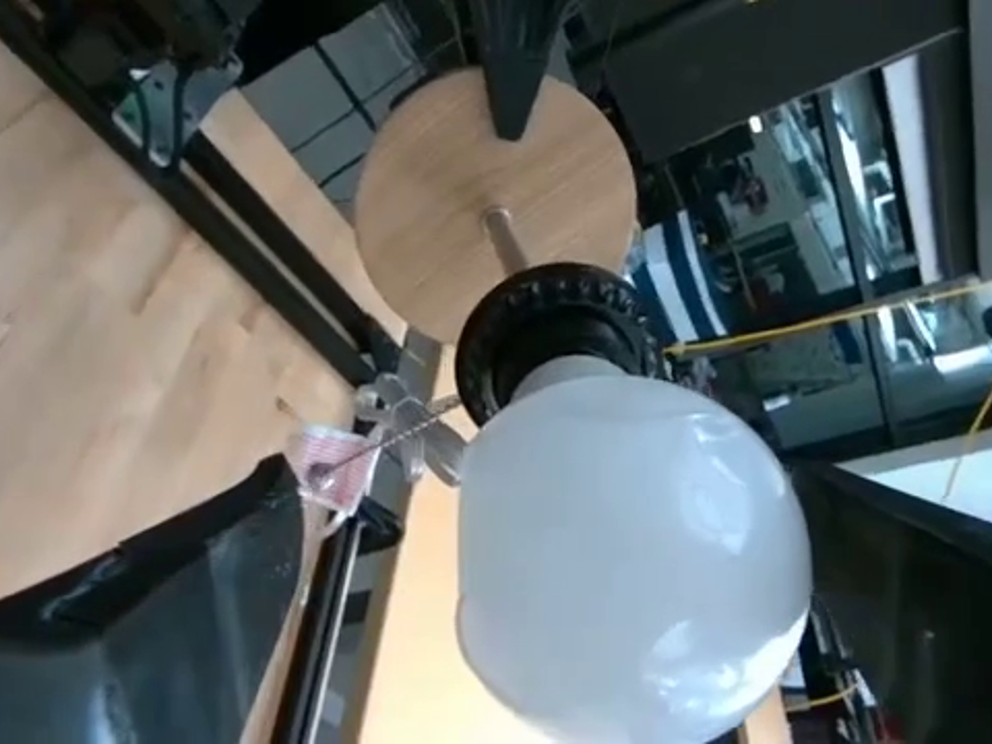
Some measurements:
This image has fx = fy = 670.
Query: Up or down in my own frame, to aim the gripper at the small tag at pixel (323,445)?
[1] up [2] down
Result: [2]
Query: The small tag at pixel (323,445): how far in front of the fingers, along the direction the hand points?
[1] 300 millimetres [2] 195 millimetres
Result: [2]
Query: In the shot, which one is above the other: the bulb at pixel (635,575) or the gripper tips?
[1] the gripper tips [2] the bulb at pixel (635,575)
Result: [1]
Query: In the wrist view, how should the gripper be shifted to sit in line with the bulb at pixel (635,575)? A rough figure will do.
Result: Right 12 millimetres / down 10 millimetres.
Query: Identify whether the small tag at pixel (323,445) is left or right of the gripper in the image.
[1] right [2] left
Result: [2]
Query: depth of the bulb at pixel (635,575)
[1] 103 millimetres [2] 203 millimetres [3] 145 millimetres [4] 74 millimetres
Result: [1]
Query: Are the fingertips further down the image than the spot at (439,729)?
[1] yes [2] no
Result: [2]
